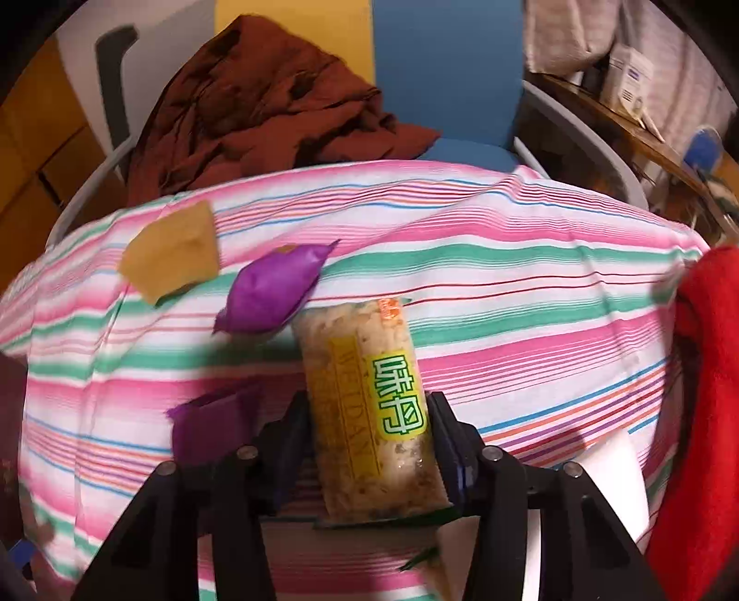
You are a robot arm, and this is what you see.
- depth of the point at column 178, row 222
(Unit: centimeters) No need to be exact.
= 14
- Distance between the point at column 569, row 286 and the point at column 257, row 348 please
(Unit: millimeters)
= 191
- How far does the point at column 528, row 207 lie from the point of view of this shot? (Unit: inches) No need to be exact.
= 7
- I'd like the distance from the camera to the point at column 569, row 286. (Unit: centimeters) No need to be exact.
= 15
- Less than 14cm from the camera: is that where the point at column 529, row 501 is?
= yes
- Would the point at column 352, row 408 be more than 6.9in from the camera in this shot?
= no
